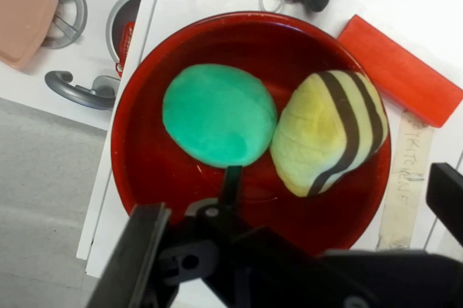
<question>If the plush toy located at 317,132 and the red block located at 402,70 were accidentally swapped, on which side of the red block located at 402,70 would the plush toy located at 317,132 then be, left or right?</question>
<answer>right</answer>
<question>Which horizontal direction in the image must a gripper holding the plush toy located at 317,132 go to deliver it to the red block located at 402,70, left or right?</question>
<answer>right</answer>
<question>To move the red bowl located at 132,178 closer to the middle of the picture, which way would it have to go, right or left?</question>
<answer>right</answer>
